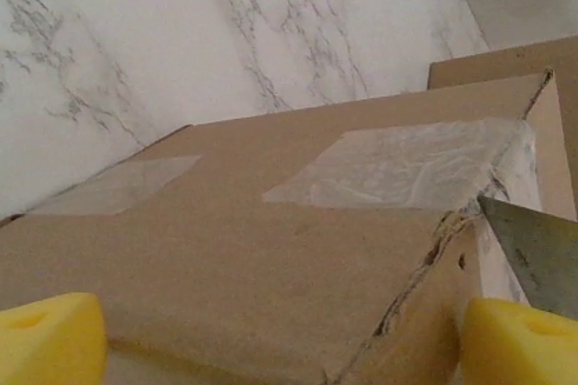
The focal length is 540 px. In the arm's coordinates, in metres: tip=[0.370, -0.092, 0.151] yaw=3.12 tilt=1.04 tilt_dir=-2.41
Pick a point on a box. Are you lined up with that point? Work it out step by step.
Box: at (283, 267)
Spot straight below the gripper: (282, 323)
Error right in the picture ≈ 0.003 m
Error up in the picture ≈ 0.009 m
Picture right, in the arm's axes = (cos(yaw), sin(yaw)) = (cos(3.12), sin(3.12)) = (-1.000, 0.022)
Picture up, in the arm's axes = (-sin(yaw), cos(yaw)) = (-0.022, -1.000)
Move = error right × picture right + error up × picture up = 0.003 × (-1.000, 0.022) + 0.009 × (-0.022, -1.000) = (-0.003, -0.009) m
Target = tip + move = (0.370, -0.092) + (-0.003, -0.009) = (0.367, -0.101) m
Distance to move = √((-0.003)² + (-0.009)²) = 0.009 m
Lined up (within 0.02 m)? 0.009 < 0.02, so yes
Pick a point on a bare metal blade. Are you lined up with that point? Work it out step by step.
Bare metal blade: at (569, 275)
Spot straight below the gripper: (282, 323)
Error right in the picture ≈ 0.035 m
Error up in the picture ≈ 0.008 m
Picture right, in the arm's axes = (cos(yaw), sin(yaw)) = (cos(3.12), sin(3.12)) = (-1.000, 0.022)
Picture up, in the arm's axes = (-sin(yaw), cos(yaw)) = (-0.022, -1.000)
Move = error right × picture right + error up × picture up = 0.035 × (-1.000, 0.022) + 0.008 × (-0.022, -1.000) = (-0.035, -0.007) m
Target = tip + move = (0.370, -0.092) + (-0.035, -0.007) = (0.335, -0.099) m
Distance to move = √((-0.035)² + (-0.007)²) = 0.036 m
Lined up (within 0.02 m)? 0.036 ≥ 0.02, so no
